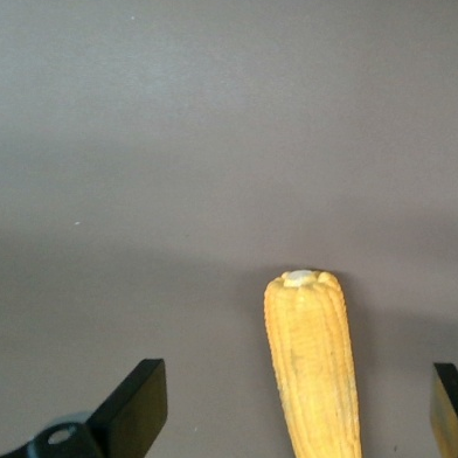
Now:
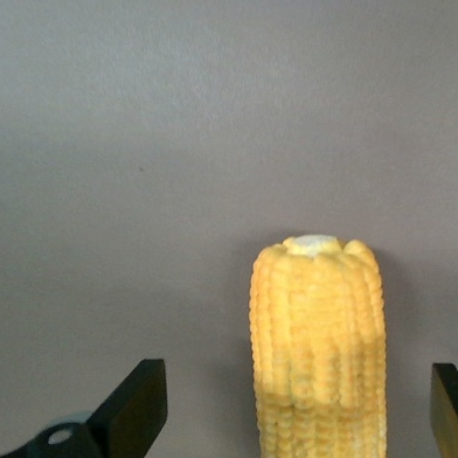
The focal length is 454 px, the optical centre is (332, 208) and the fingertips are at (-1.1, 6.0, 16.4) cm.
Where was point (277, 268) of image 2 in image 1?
[278, 297]
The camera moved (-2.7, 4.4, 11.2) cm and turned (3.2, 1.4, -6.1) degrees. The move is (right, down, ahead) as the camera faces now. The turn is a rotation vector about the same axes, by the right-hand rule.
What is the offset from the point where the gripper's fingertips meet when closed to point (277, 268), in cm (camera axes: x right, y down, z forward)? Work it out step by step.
In image 1: (278, 297)
Lens distortion: small
Corrected for the turn = (278, 297) rotated by (-3.2, -1.4, 6.1) degrees = (255, 317)
Parallax in y = 317 - 268 = 49 px
Pixels from centre = 317 - 208 = 109 px
Depth = (focal length * move down - pixels from centre * move ahead) / parallax = (454 * 4.4 - 109 * 11.2) / 49 = (1997.6 - 1220.8) / 49 = 776.8 / 49 = 15.9 cm
Right of the camera = (x - centre x) * depth / focal length = (277 - 332) * 15.9 / 454 = -1.9 cm
Down from the camera = (y - centre y) * depth / focal length = (268 - 208) * 15.9 / 454 = 2.1 cm
From the fingertips = (right, down, depth) - fingertips = (-1.9, 2.1, 15.9) - (-1.1, 6.0, 16.4) = (-0.8, -3.9, -0.5) cm
Is that point where the fingertips would close? no
